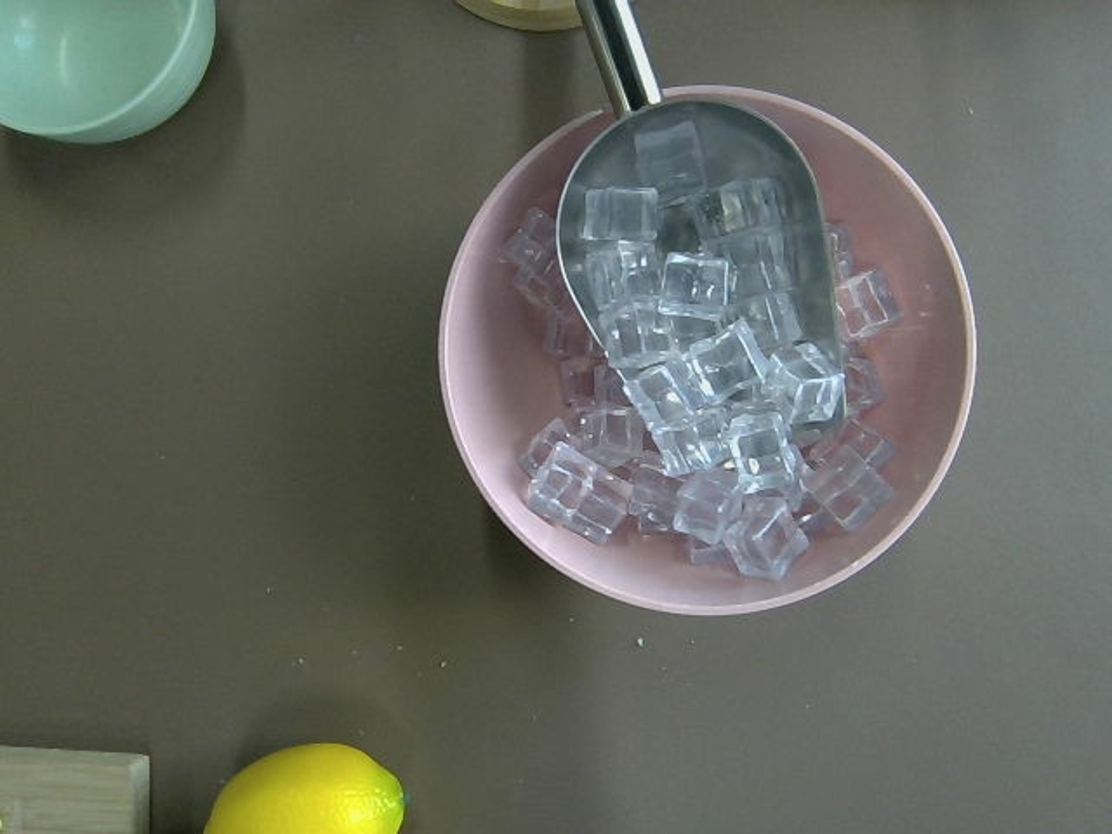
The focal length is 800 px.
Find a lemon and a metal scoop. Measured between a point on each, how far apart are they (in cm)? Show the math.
Lemon: pixel (310, 789), depth ~ 35.7 cm
Metal scoop: pixel (747, 146), depth ~ 30.3 cm
Difference across the image ~ 32.3 cm
Depth difference = 35.7 - 30.3 = 5.4 cm
Distance = sqrt(difference across the image**2 + depth difference**2) = sqrt(32.3**2 + 5.4**2) = 32.7 cm
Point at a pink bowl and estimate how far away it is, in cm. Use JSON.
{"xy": [499, 386], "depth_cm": 34.9}
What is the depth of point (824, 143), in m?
0.315
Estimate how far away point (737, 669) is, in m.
0.391
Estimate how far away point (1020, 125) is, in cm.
39.3
